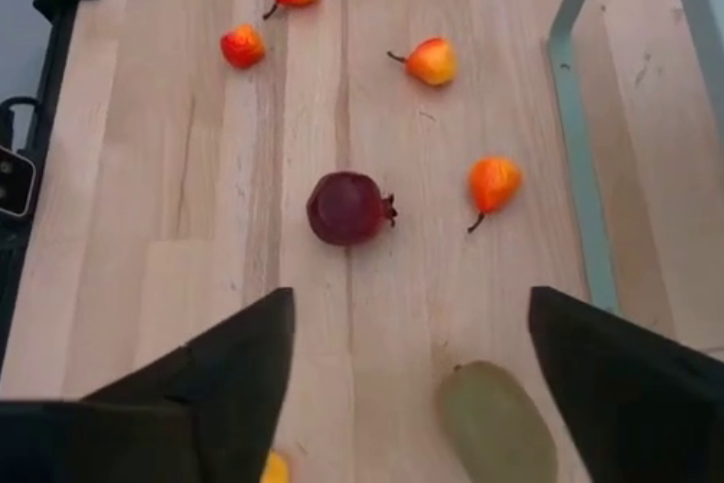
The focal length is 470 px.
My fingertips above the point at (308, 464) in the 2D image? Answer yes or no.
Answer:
Yes.
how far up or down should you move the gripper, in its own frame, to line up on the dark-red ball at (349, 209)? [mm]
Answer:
Down: 30mm.
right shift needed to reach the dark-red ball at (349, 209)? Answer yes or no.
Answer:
No.
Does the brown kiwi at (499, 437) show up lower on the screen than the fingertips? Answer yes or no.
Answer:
Yes.
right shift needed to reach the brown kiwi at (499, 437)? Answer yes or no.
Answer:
Yes.
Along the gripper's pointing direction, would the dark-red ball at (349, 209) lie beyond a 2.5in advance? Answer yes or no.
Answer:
Yes.
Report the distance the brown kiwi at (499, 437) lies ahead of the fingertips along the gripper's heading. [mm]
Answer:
75mm.
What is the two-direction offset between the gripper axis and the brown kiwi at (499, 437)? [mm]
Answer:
Right: 53mm; down: 115mm.
